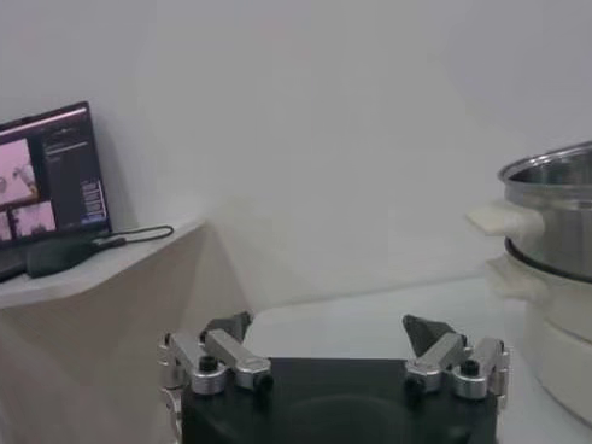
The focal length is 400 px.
Question: what is distance of the laptop @ (29, 181) to the camera
Answer: 82.8 cm

Question: what is distance of point (376, 40) to the camera
Answer: 67.3 cm

Question: what is distance of point (47, 297) to the camera
Answer: 46.9 cm

